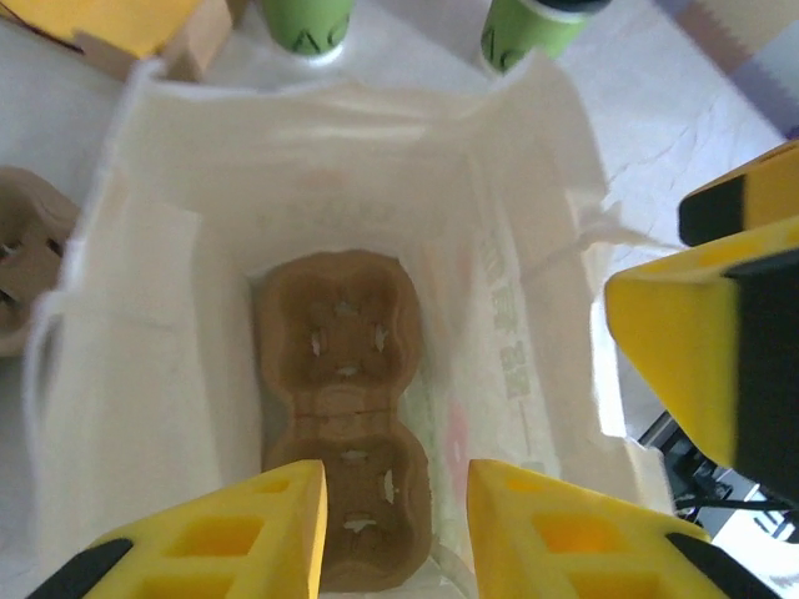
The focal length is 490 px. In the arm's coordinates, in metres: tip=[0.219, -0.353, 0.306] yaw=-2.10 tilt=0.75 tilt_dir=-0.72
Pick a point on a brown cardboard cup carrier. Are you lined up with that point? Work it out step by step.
Brown cardboard cup carrier: at (336, 374)
Spot straight below the gripper: (330, 455)
Offset right in the picture ≈ 0.003 m
Offset up in the picture ≈ 0.055 m
Picture right, in the arm's axes = (cos(yaw), sin(yaw)) = (cos(-2.10), sin(-2.10)) = (-0.505, -0.863)
Picture up, in the arm's axes = (-sin(yaw), cos(yaw)) = (0.863, -0.505)
Move = offset right × picture right + offset up × picture up = 0.003 × (-0.505, -0.863) + 0.055 × (0.863, -0.505) = (0.046, -0.030) m
Goal = tip + move = (0.219, -0.353) + (0.046, -0.030) = (0.265, -0.383) m
Length of the move = √(0.046² + (-0.030)²) = 0.055 m
Lined up (within 0.02 m)? 0.055 ≥ 0.02, so no
